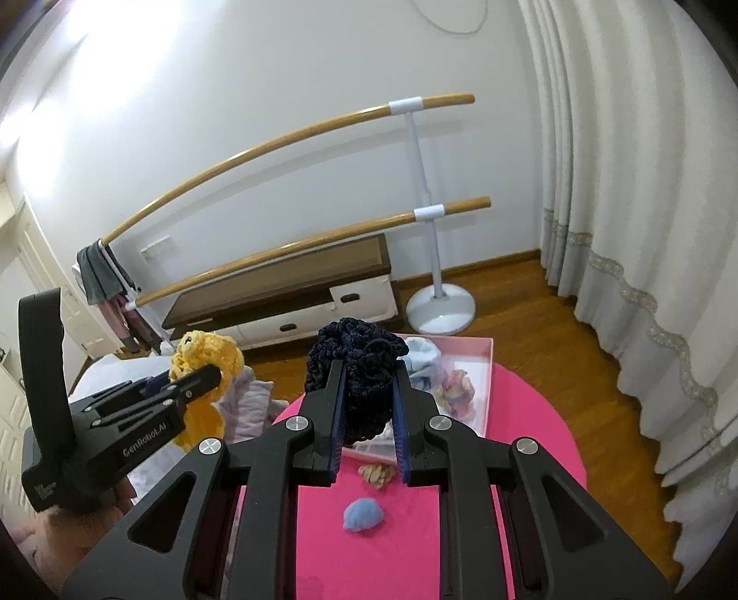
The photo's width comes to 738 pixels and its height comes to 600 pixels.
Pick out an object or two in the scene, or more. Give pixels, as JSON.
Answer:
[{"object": "wall", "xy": [83, 93]}]

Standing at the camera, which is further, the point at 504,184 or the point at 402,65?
the point at 504,184

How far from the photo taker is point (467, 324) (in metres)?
1.43

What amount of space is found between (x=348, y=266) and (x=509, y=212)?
0.97m

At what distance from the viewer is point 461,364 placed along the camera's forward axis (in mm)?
494

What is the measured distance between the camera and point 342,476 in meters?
0.39

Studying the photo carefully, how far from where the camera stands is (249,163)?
1.21 m

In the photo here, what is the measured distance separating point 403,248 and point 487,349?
3.791 feet

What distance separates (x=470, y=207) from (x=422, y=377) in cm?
89.7

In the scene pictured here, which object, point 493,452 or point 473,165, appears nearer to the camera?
point 493,452

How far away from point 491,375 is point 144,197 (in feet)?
6.07

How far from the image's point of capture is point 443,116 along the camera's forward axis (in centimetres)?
108.8

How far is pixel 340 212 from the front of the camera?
1.41 meters

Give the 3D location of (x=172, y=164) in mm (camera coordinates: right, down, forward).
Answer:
(-1027, -720, 1132)

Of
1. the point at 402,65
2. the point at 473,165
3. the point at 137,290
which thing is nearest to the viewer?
the point at 402,65

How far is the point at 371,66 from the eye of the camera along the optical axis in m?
0.93

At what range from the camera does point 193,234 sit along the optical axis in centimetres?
143.3

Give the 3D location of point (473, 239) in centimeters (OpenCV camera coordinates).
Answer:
(63.4, -35.2, 155.7)
